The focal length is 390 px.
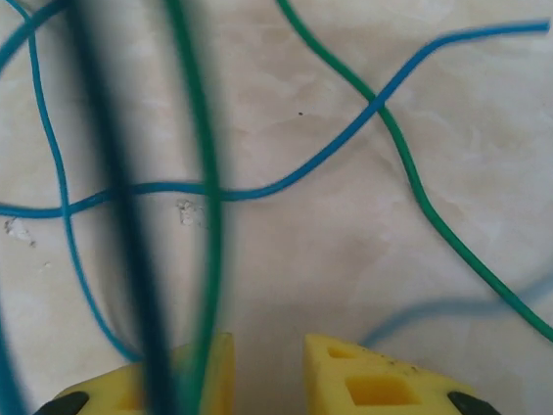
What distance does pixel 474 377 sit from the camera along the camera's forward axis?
0.340 ft

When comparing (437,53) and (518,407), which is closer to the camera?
(518,407)

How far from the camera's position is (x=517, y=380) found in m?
0.10

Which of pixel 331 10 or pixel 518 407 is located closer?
pixel 518 407

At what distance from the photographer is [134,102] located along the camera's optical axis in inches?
4.82

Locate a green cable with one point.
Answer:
(414,183)

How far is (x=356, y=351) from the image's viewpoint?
0.08 metres

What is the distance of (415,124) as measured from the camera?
0.402ft

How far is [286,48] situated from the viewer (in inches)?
5.07

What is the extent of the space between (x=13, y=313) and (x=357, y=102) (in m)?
0.12

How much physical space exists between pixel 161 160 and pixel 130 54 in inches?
1.59

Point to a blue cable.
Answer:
(297, 173)

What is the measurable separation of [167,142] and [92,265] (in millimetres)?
43

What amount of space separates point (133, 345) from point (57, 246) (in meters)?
0.04

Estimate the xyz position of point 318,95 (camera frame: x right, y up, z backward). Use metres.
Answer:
(0.014, 0.036, -0.124)

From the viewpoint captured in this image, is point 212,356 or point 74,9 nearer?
point 212,356

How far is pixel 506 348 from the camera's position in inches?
4.16

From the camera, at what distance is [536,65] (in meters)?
0.13

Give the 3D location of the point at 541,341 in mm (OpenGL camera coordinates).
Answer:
(73, -37, -106)
